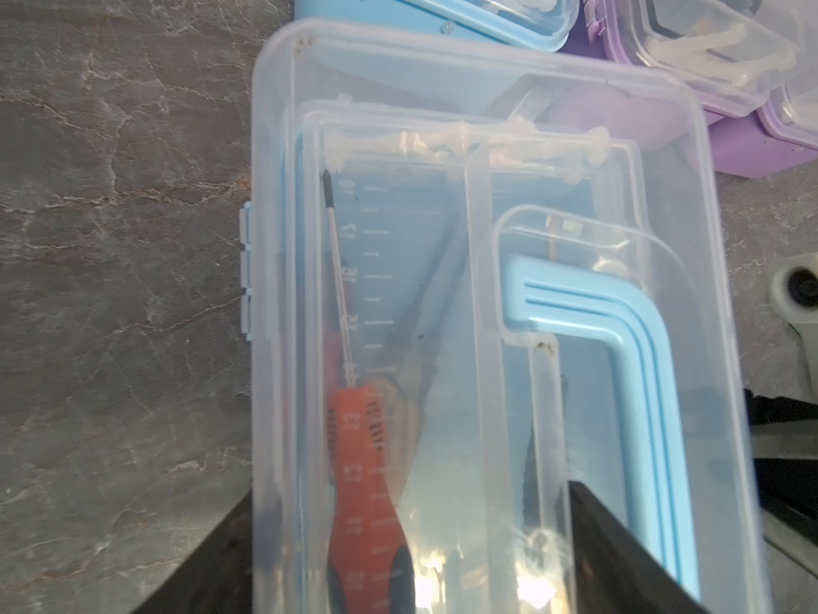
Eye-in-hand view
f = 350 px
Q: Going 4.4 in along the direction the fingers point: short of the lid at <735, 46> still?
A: Yep.
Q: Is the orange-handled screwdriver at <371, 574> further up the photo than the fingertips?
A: Nope.
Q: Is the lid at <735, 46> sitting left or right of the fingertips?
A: Right.
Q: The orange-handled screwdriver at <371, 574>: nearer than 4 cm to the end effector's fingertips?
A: Yep.
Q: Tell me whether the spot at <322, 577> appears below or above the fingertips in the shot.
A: Below.
